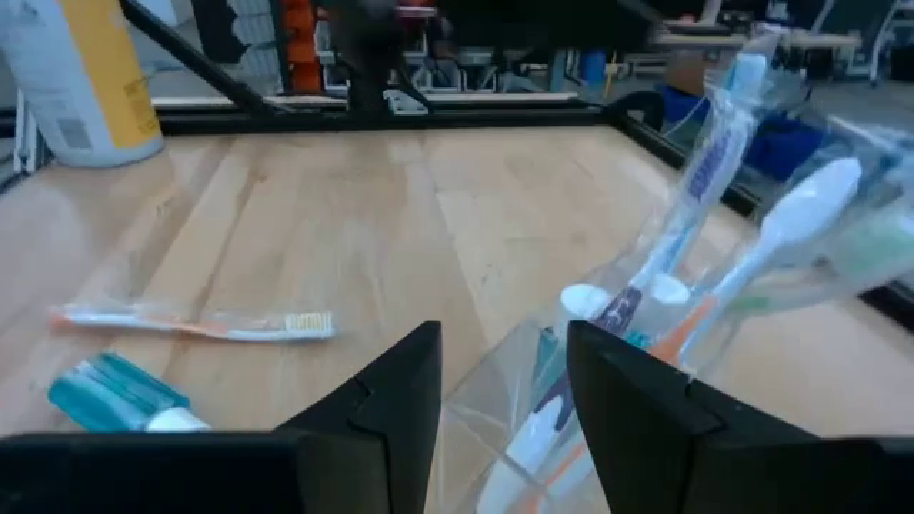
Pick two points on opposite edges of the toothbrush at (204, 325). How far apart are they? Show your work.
True span ≈ 18.5 cm
Opposite edges: (54, 324), (333, 327)
Span in pixels = √((333 − 54)² + (327 − 324)²) = 279 px
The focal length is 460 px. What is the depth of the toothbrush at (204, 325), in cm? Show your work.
Depth = focal length × true span ÷ span in pixels = 460 × 18.5 ÷ 279 = 30.5 cm
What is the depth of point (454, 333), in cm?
30.9
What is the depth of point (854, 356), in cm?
30.5
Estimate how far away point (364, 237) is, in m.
0.408
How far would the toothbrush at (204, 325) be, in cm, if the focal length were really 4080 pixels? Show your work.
Depth = focal length × true span ÷ span in pixels = 4080 × 18.5 ÷ 279 = 270.5 cm
